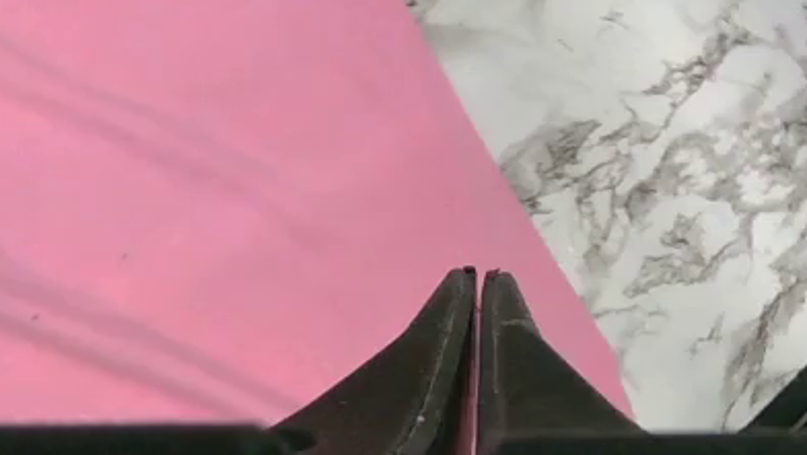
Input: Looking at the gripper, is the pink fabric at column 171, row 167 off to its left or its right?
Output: left
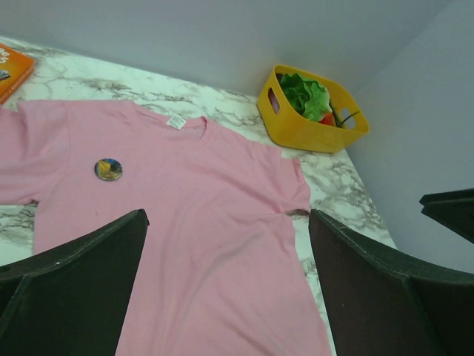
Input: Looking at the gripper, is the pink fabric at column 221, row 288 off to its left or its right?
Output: left
